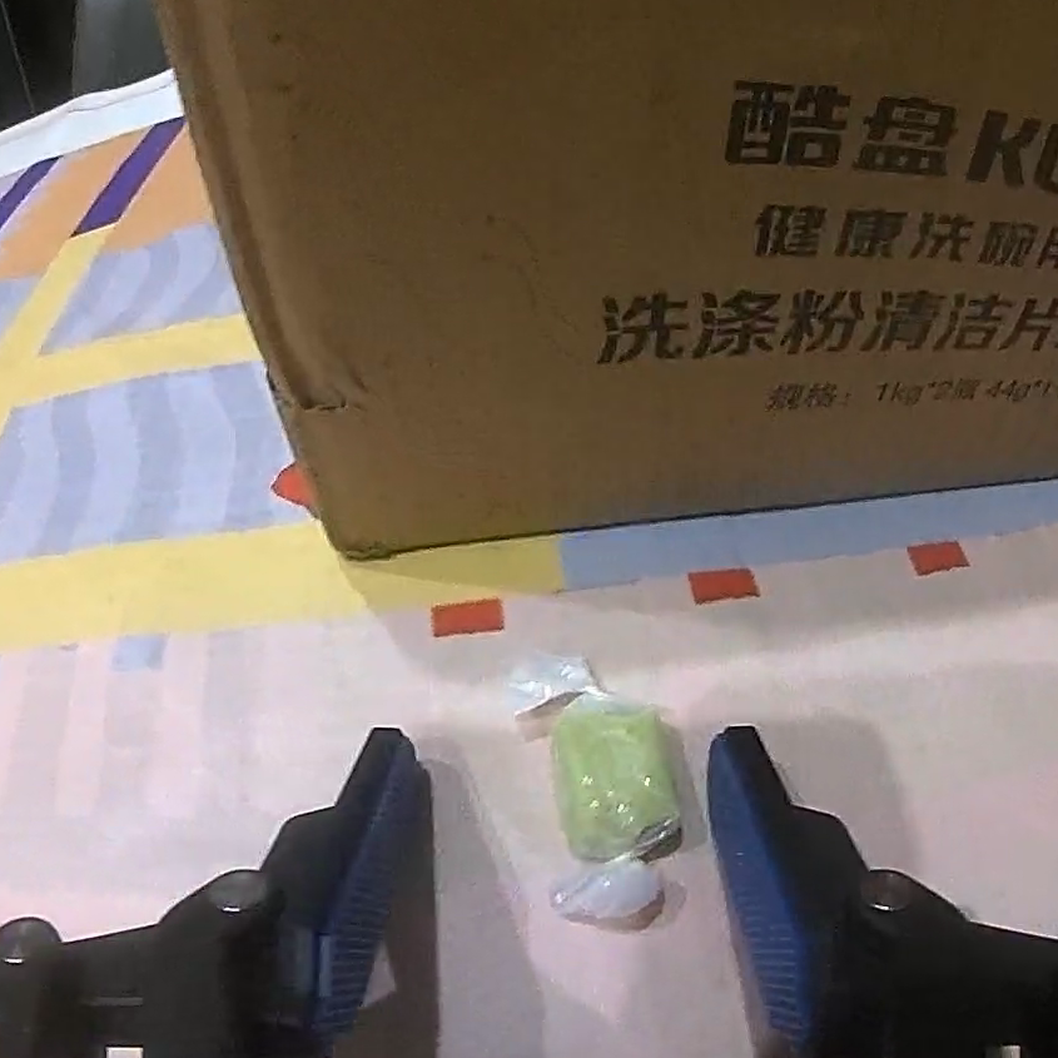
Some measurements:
**Question:** Suppose a fan blew on the brown cardboard box seen at (691, 103) from the side that faces away from the centre of the picture. Which way would it get pushed, left or right?
**Answer:** left

**Question:** If the photo were flipped vertically, which side would the brown cardboard box seen at (691, 103) be on, right or left?
**Answer:** right

